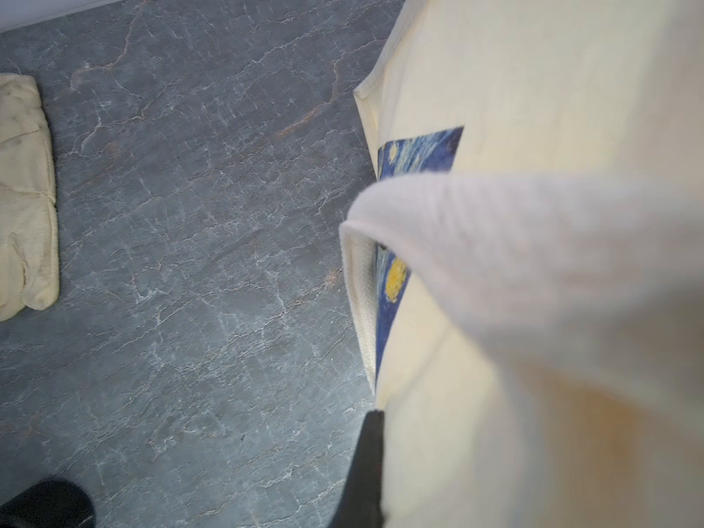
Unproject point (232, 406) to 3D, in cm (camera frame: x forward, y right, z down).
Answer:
(35.0, -13.2, 15.0)

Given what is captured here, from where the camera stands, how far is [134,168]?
361 mm

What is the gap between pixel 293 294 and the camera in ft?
1.146

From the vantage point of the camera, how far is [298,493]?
34.3cm

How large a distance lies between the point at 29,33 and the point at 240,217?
1.022ft

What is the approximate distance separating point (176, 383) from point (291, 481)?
16.6 cm

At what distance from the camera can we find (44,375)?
0.359 metres

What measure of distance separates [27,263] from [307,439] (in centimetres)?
35.3

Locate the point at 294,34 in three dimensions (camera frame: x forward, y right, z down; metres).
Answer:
(0.356, -0.067, -0.257)

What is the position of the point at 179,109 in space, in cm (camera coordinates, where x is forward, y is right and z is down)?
(36.0, -19.8, -16.8)

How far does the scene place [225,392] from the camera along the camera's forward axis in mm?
350

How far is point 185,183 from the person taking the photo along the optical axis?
14.10 inches

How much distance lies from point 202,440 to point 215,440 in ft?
0.046

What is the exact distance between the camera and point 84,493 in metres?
0.352

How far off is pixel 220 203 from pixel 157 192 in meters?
0.071

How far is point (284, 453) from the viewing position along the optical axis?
34.5 cm

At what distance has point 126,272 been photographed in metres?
0.359

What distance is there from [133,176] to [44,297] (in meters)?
0.153
